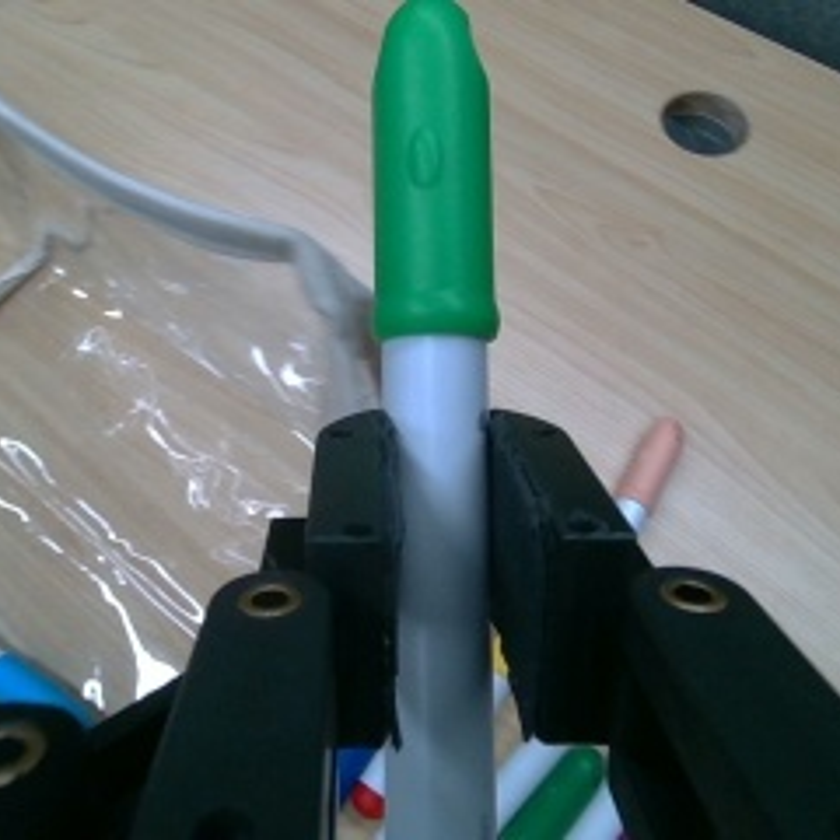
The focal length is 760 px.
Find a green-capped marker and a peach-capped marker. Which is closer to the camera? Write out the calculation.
Green-capped marker: pixel (432, 159), depth: about 11.0 cm
Peach-capped marker: pixel (656, 456), depth: about 33.5 cm
Compare the depths: 11.0 < 33.5
Closer: green-capped marker
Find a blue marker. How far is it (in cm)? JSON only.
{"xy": [5, 677], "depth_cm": 29.0}
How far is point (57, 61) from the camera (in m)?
0.453
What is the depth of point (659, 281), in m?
0.386
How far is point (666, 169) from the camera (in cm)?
41.7
